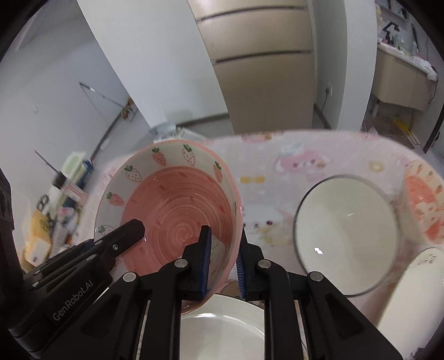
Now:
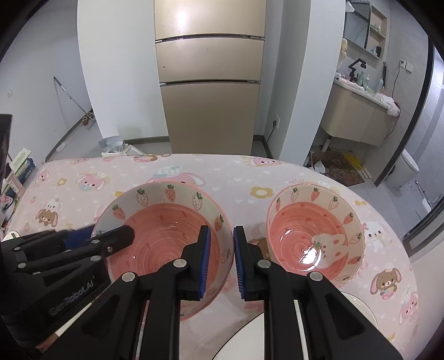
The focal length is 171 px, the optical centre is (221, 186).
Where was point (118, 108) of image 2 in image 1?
[162, 95]
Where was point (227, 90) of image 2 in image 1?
[282, 61]
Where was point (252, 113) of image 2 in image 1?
[309, 83]
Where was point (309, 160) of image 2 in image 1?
[363, 126]
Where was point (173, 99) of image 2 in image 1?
[228, 76]
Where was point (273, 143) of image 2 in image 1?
[328, 111]
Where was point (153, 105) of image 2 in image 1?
[199, 86]
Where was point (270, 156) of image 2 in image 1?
[327, 125]
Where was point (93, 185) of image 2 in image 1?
hidden
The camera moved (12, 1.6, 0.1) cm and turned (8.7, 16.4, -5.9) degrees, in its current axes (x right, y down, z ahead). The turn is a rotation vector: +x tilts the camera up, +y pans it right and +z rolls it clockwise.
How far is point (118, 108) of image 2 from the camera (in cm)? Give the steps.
Match in image 1: (162, 95)
Lens distortion: too large to triangulate
Depth by eye ≈ 123.7 cm
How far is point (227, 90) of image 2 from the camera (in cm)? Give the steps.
Match in image 1: (282, 61)
Lens distortion: too large to triangulate
Depth by eye ≈ 75.3 cm
